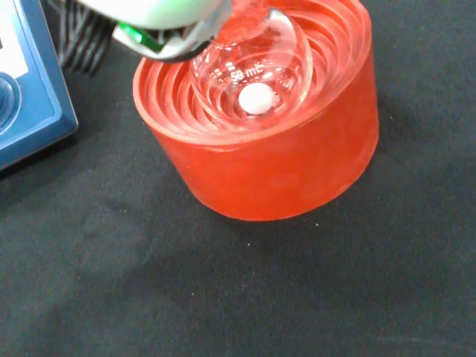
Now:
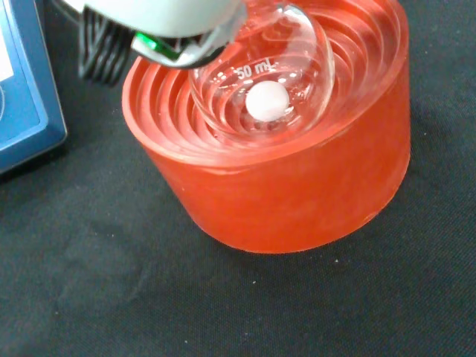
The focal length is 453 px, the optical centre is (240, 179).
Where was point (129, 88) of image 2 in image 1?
[138, 82]
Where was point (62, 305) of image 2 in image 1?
[84, 270]
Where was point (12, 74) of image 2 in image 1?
[27, 70]
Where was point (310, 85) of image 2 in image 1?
[293, 77]
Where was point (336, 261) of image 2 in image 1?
[316, 225]
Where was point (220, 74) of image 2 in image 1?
[216, 70]
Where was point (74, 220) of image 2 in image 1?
[89, 199]
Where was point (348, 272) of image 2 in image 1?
[326, 233]
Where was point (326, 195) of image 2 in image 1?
[306, 168]
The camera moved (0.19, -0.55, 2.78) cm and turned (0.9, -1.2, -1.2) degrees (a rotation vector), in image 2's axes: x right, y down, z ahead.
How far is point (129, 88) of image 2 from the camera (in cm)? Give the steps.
Same point in image 1: (138, 82)
Lens distortion: small
With the camera's turn undone = (138, 82) rotated by (-0.9, 1.2, 1.2) degrees = (150, 88)
Disparity in x = 150 - 129 = 21 px
Pixels from centre = 150 - 240 = -90 px
Depth = (focal length · move right - pixels from centre · move ahead) / disparity = (453 · 0.19 - (-90) · 2.78) / 21 = (86.07 - (-250.2)) / 21 = 336.27 / 21 = 16.0 cm
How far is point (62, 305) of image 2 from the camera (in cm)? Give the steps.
Same point in image 1: (84, 270)
Lens distortion: small
With the camera's turn undone = (84, 270) rotated by (-0.9, 1.2, 1.2) degrees = (92, 274)
Disparity in y = 274 - 305 = -31 px
Pixels from centre = 274 - 179 = 95 px
Depth = (focal length · move down - pixels from centre · move ahead) / disparity = (453 · (-0.55) - 95 · 2.78) / (-31) = (-249.15 - 264.1) / (-31) = -513.25 / (-31) = 16.6 cm
